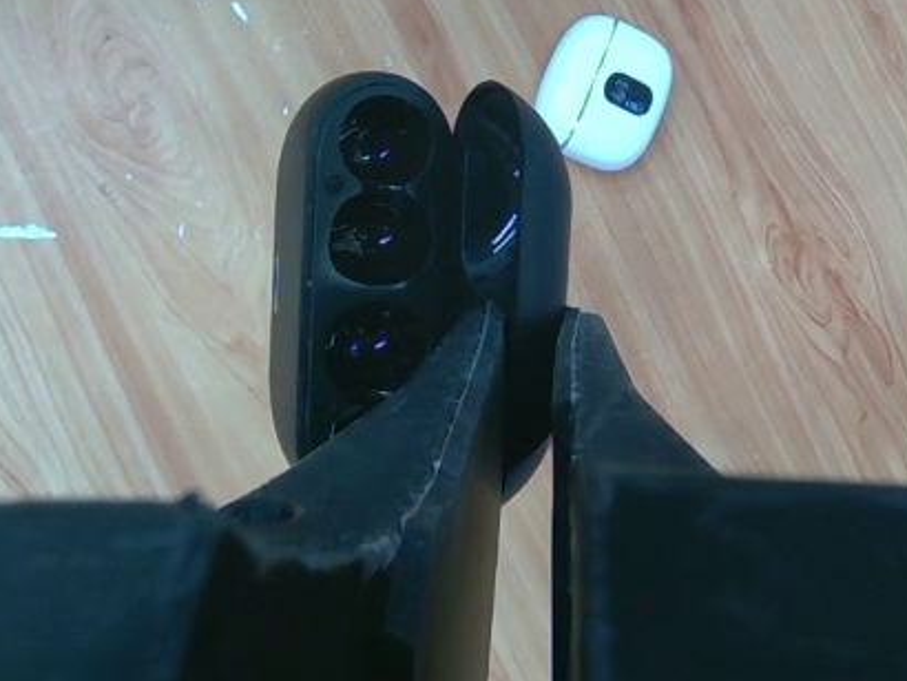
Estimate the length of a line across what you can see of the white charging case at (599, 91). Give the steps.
Real span ~ 4.5 cm
Opposite edges: (547, 67), (659, 118)
Span in pixels = sqrt((659 - 547)**2 + (118 - 67)**2) = 123 px
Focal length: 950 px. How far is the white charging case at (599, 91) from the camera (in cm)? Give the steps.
Distance = focal length * real span / span in pixels = 950 * 4.5 / 123 = 34.8 cm
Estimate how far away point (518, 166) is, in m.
0.14
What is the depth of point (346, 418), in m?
0.14
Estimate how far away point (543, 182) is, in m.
0.14
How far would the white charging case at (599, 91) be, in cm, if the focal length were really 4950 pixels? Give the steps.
Distance = focal length * real span / span in pixels = 4950 * 4.5 / 123 = 181.1 cm
